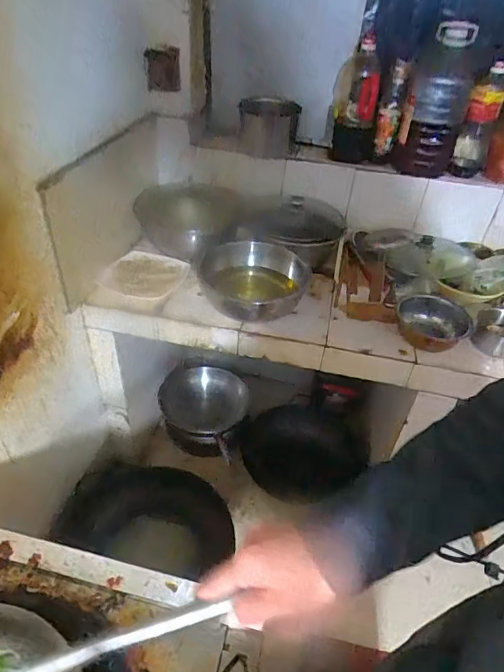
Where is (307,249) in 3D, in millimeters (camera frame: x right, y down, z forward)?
(141, -221, 1146)

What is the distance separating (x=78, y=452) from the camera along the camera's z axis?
1.253m

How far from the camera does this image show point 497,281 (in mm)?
1139

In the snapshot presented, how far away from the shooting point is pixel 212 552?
1.261 metres

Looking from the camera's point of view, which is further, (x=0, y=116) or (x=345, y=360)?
(x=345, y=360)

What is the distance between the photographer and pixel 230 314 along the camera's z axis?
1024 millimetres

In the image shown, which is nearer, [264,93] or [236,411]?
[264,93]

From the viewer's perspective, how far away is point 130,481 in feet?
4.285

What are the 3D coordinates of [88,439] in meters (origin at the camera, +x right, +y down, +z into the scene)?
(-0.461, 0.293, 1.275)

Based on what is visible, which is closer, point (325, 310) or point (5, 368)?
point (5, 368)

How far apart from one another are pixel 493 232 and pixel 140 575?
4.058 feet

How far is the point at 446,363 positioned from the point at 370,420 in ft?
2.212

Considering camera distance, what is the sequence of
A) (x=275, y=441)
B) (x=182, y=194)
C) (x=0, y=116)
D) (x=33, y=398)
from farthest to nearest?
(x=275, y=441)
(x=182, y=194)
(x=33, y=398)
(x=0, y=116)

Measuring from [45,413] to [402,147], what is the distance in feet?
3.882

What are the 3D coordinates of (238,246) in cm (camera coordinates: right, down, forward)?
(-3.4, -23.0, 116.0)

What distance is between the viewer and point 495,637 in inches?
10.82

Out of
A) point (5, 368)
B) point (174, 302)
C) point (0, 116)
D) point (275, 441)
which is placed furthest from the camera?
point (275, 441)

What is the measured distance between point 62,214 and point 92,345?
1.130 feet

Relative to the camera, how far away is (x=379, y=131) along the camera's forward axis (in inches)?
47.66

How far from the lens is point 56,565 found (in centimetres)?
63.3

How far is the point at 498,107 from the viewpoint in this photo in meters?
1.187

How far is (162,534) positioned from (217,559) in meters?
0.168

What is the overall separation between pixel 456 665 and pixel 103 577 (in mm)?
473
